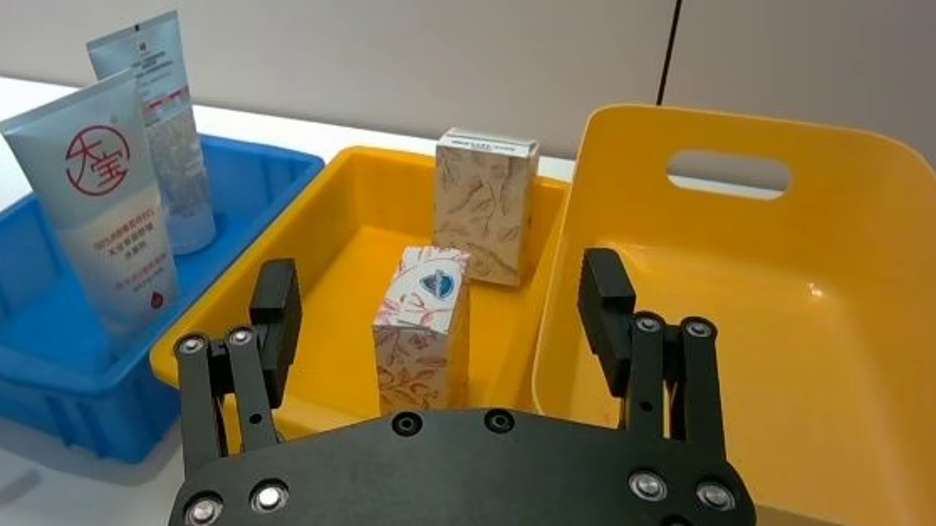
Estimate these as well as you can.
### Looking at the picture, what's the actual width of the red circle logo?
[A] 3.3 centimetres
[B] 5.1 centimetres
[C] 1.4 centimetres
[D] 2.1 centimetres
[A] 3.3 centimetres

